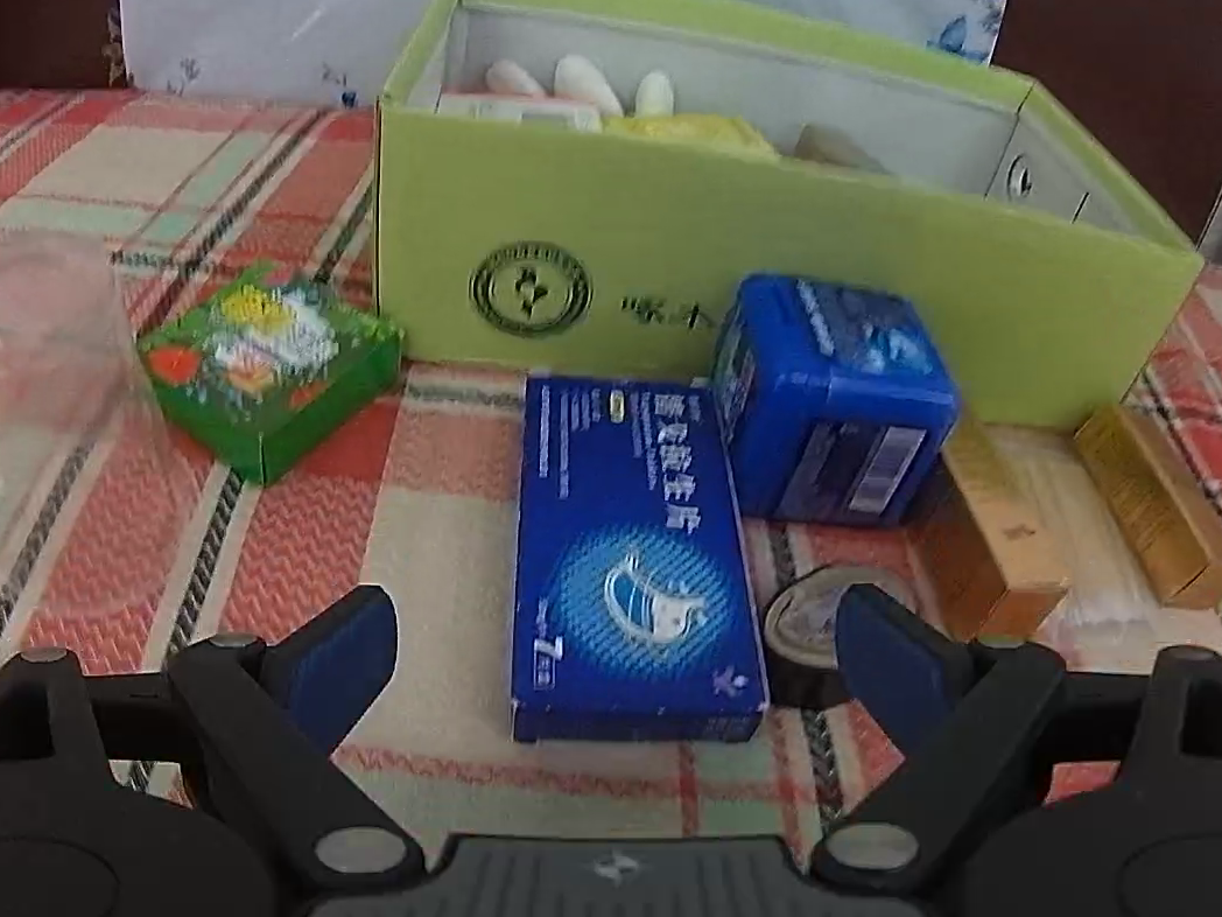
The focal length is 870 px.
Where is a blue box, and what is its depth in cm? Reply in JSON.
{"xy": [636, 620], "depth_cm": 19.2}
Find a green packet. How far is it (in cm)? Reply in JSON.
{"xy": [273, 362], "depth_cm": 23.7}
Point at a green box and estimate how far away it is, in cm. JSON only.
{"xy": [519, 246], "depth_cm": 24.6}
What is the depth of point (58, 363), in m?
0.148
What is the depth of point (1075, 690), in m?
0.089
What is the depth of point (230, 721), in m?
0.077
